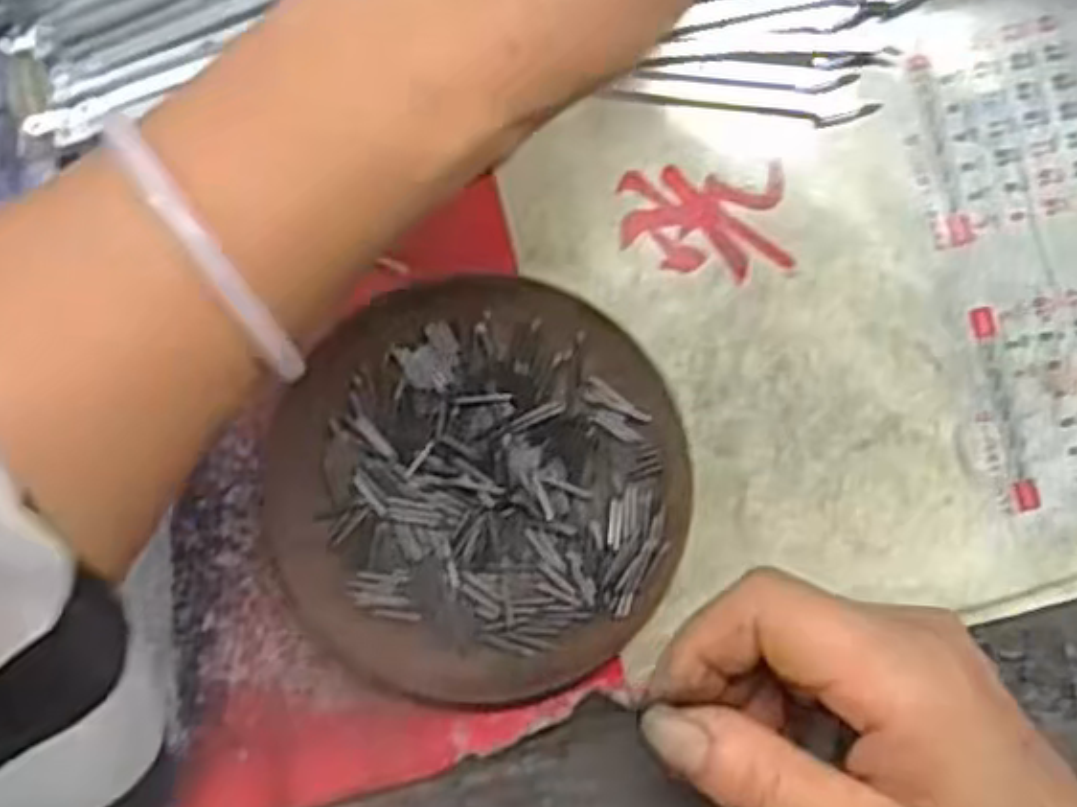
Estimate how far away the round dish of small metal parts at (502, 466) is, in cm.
34.5
